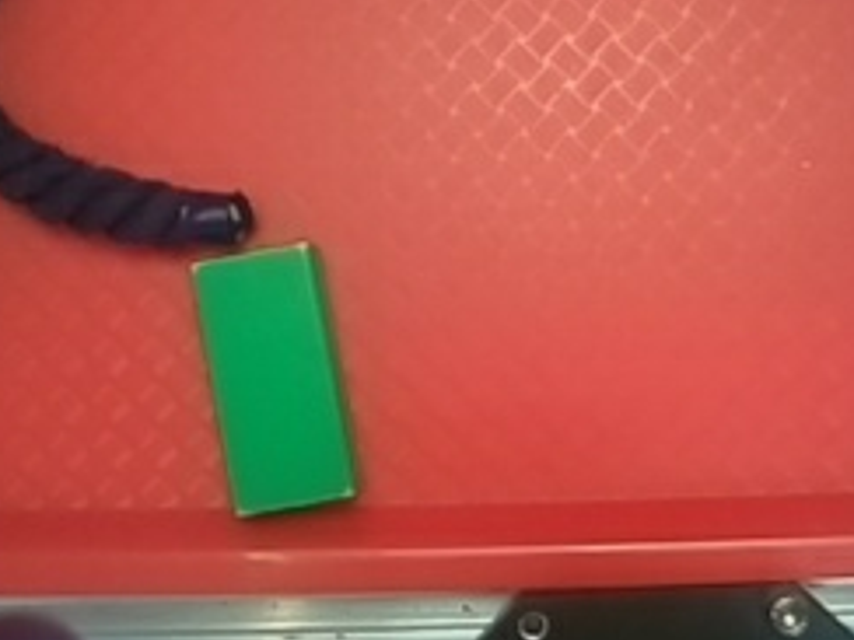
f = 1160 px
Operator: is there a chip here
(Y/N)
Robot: N
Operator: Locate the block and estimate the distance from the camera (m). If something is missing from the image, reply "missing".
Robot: (274, 379), 0.27m
